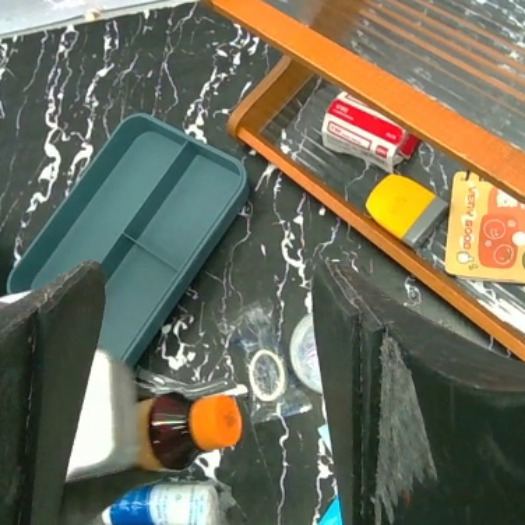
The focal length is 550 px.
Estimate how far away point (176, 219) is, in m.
0.506
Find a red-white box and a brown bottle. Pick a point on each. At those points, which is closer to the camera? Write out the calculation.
Red-white box: pixel (358, 130), depth ≈ 43.8 cm
Brown bottle: pixel (178, 427), depth ≈ 30.5 cm
Depths: 30.5 < 43.8
Answer: brown bottle
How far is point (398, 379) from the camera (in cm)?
7.6
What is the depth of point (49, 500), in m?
0.103
